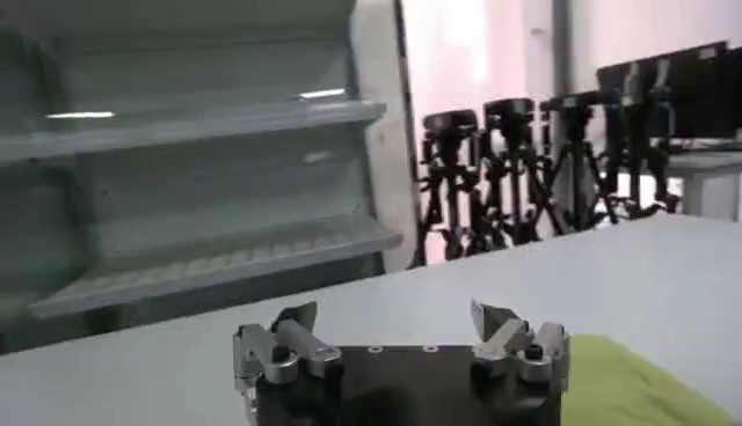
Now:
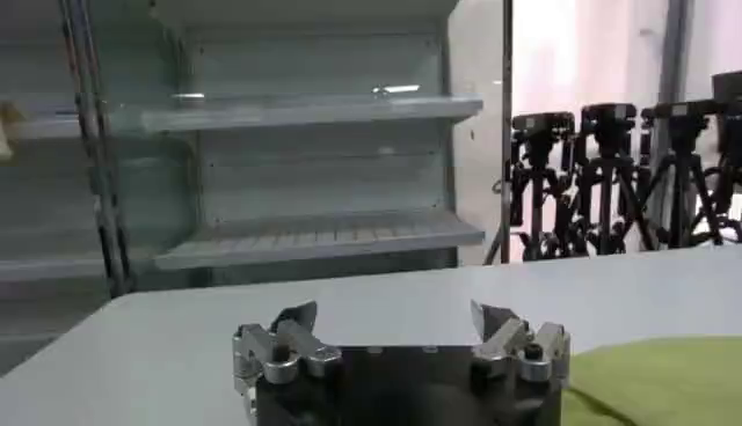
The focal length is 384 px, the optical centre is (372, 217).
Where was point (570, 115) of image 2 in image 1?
[472, 112]
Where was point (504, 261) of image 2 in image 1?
[423, 261]
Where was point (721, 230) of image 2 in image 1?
[615, 209]
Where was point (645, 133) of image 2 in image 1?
[544, 125]
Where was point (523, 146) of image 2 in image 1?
[434, 145]
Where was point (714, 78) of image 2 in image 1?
[599, 71]
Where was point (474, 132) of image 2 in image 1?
[384, 135]
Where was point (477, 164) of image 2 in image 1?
[389, 167]
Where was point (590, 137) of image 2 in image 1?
[495, 131]
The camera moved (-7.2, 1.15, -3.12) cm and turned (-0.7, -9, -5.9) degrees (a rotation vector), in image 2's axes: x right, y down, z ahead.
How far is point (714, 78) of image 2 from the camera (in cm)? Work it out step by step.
Match in image 1: (599, 71)
Lens distortion: small
Without the rotation = (599, 71) rotated by (0.7, 9, 5.9) degrees = (708, 78)
Disparity in x = 708 - 714 = -6 px, too small to triangulate
Estimated depth ~ 170.7 cm
